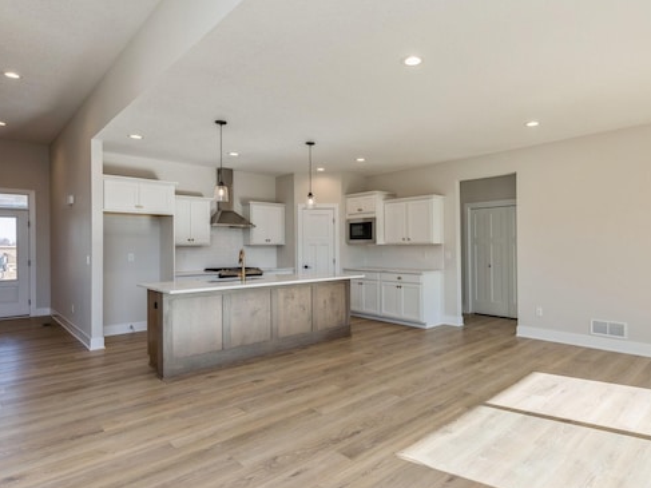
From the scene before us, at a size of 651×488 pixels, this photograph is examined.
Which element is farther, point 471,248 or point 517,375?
point 471,248

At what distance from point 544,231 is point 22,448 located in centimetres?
570

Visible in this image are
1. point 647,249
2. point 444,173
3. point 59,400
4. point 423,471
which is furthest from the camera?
point 444,173

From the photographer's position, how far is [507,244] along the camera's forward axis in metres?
6.97

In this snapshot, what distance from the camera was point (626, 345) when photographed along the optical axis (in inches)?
175

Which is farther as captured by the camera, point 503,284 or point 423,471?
point 503,284

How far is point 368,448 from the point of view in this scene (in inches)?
99.0

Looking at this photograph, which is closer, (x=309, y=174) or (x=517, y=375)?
(x=517, y=375)

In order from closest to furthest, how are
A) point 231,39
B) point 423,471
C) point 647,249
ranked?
1. point 423,471
2. point 231,39
3. point 647,249

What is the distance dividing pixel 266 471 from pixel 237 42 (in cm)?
269

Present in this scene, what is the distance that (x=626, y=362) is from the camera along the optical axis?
4.05m

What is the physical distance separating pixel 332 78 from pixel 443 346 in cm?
343

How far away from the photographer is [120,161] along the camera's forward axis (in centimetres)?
627

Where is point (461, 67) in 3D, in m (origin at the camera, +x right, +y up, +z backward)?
(1.06, 1.36, -3.04)

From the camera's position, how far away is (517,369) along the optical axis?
3.97 metres

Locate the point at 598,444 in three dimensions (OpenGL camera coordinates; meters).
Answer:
(1.76, -1.29, -2.41)

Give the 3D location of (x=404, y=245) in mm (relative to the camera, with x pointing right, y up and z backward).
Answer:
(1435, -28, -7115)

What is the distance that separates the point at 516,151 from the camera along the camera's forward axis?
5.51 m

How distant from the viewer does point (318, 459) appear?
7.93 feet

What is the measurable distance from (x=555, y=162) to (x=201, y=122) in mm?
4432

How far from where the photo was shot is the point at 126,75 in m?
3.95

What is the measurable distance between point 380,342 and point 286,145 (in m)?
2.93

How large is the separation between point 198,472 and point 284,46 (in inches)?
107
